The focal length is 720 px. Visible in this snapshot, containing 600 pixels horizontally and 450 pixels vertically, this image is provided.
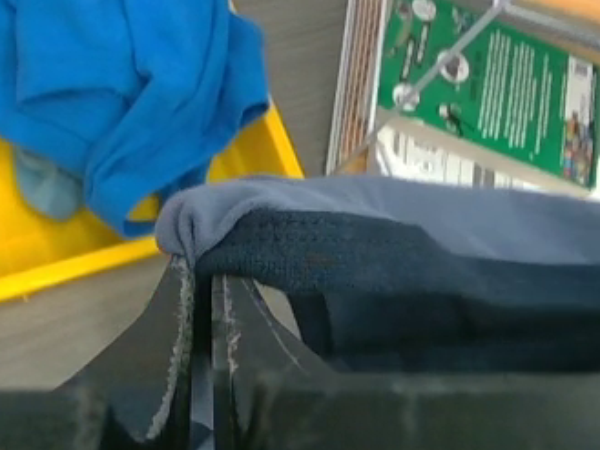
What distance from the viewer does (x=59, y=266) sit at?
0.425 meters

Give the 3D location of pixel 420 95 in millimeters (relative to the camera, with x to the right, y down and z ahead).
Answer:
(93, -101, 565)

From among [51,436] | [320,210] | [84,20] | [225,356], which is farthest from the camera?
[84,20]

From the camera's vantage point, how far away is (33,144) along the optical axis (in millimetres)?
444

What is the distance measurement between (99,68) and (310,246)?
328 millimetres

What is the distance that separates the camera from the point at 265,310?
115mm

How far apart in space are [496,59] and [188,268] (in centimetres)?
52.3

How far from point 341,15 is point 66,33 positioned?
0.908 ft

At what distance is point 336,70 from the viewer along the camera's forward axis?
1.981 feet

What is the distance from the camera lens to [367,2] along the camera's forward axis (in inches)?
23.27

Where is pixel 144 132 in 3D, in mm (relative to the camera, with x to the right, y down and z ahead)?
(-97, -58, 440)

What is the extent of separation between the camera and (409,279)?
160mm

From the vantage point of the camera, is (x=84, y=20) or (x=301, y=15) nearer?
(x=84, y=20)

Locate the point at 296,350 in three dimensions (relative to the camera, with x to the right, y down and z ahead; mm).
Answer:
(-1, 17, 97)

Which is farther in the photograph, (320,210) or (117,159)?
(117,159)

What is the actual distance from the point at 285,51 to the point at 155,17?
16.4 cm

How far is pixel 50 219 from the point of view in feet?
1.599

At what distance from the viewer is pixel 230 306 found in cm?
11.4

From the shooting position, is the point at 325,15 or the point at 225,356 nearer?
the point at 225,356

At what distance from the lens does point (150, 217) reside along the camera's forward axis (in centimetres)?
50.8

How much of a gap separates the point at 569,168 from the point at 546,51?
108 millimetres

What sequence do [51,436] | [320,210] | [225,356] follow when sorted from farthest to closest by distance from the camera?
[320,210] → [225,356] → [51,436]

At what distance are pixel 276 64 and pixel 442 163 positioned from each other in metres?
0.155
